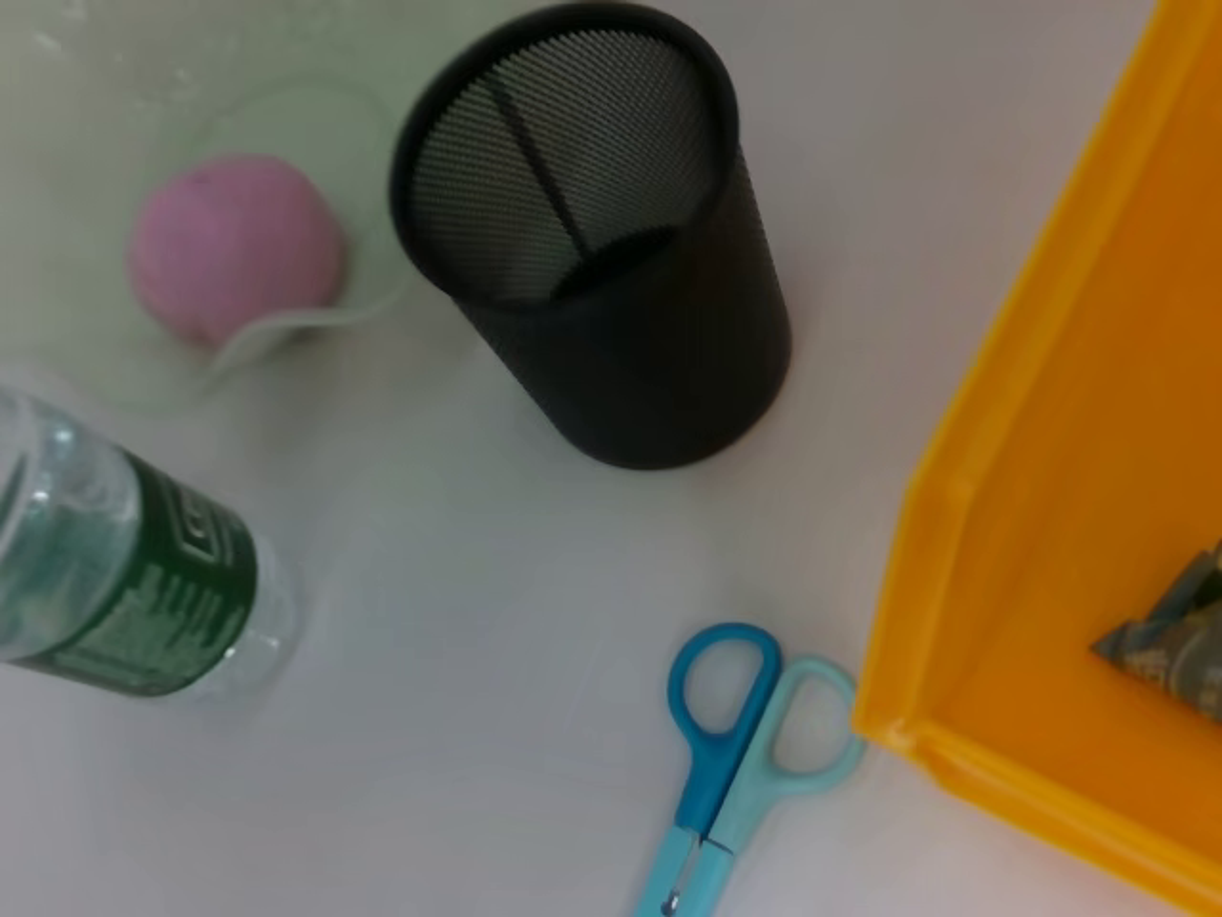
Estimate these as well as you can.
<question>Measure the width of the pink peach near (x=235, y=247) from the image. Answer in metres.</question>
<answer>0.067 metres.</answer>
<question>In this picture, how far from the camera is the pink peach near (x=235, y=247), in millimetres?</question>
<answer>352 millimetres.</answer>
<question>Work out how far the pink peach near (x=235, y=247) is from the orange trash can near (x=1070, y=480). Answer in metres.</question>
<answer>0.248 metres.</answer>
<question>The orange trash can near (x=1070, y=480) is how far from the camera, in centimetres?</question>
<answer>29.9 centimetres.</answer>
